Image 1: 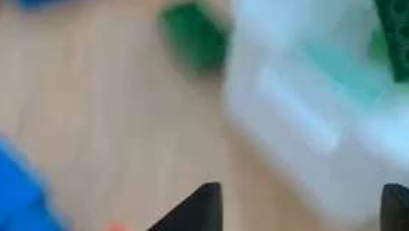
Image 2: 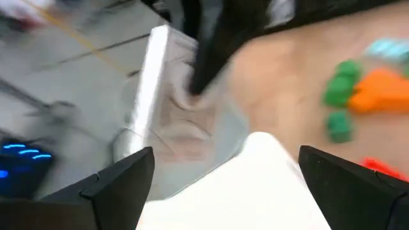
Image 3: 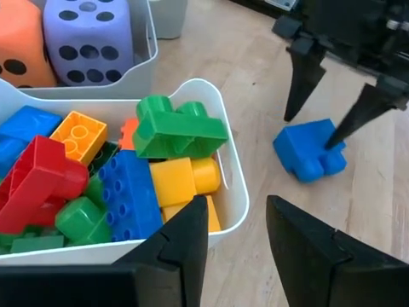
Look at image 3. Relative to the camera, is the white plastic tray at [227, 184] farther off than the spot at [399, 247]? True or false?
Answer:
false
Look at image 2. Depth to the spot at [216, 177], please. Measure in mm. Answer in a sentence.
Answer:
Along the camera's viewing axis, the spot at [216, 177] is 262 mm out.
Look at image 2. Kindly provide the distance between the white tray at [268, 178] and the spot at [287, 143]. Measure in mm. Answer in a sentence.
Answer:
The Euclidean distance from the white tray at [268, 178] to the spot at [287, 143] measures 92 mm.
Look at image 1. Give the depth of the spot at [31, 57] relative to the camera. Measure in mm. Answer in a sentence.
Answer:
The spot at [31, 57] lies at roughly 304 mm from the camera.
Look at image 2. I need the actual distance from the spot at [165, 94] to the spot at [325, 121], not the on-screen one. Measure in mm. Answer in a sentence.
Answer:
The actual distance between the spot at [165, 94] and the spot at [325, 121] is close to 254 mm.
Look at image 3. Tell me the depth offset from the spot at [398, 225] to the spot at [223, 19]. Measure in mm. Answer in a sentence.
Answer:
From the viewpoint, the spot at [223, 19] is farther than the spot at [398, 225] by approximately 170 mm.
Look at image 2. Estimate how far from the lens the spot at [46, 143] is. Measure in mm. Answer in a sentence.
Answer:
Along the camera's viewing axis, the spot at [46, 143] is 2264 mm out.
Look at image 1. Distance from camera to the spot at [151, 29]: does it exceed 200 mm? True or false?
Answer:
true
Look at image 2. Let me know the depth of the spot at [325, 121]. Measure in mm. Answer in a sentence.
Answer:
The camera sees the spot at [325, 121] at a depth of 296 mm.
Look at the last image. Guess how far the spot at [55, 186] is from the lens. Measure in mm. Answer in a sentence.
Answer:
The range from the camera to the spot at [55, 186] is 166 mm.
